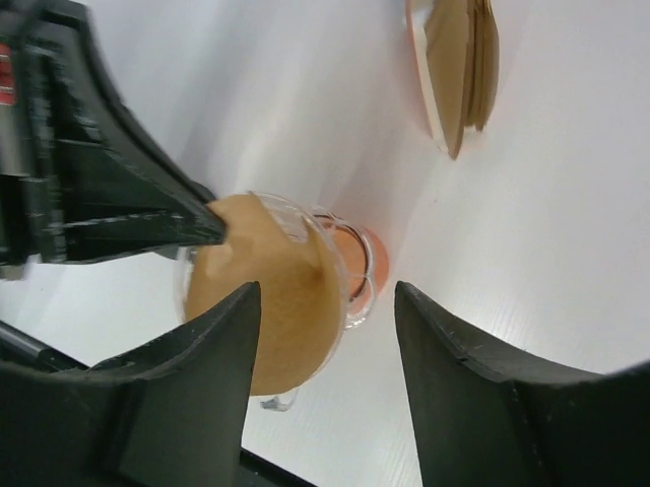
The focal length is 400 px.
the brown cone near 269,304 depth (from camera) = 23.4 centimeters
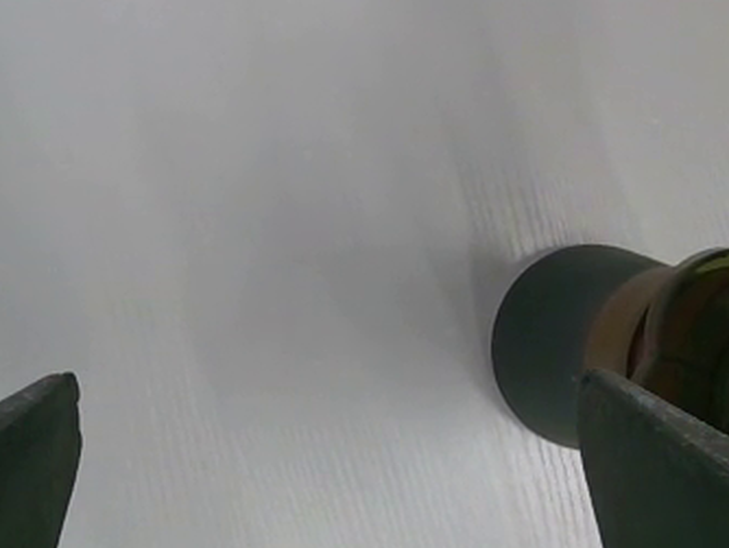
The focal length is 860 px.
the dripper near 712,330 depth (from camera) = 23.7 centimeters
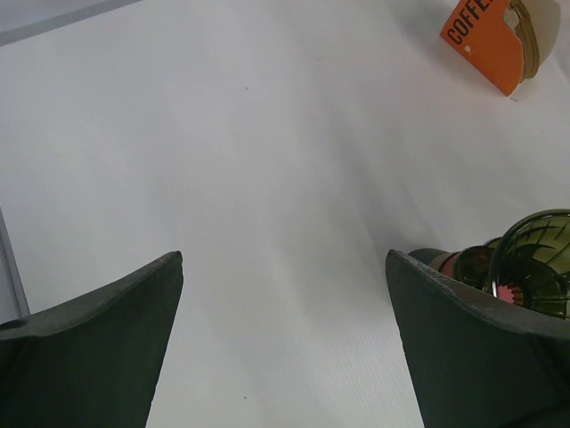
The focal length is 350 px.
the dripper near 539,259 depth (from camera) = 23.9 centimeters
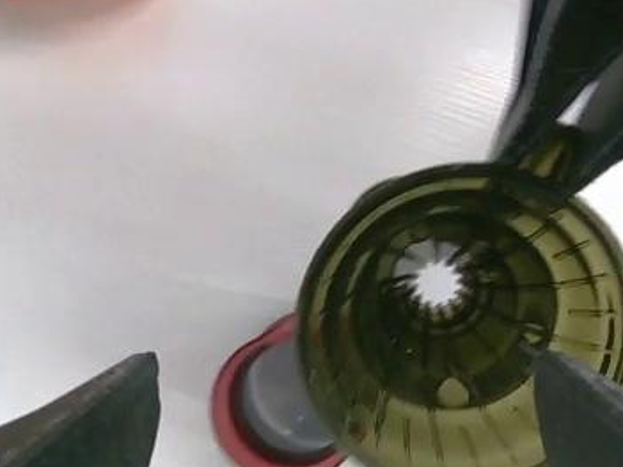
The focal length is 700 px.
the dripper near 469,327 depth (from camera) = 25.6 centimeters
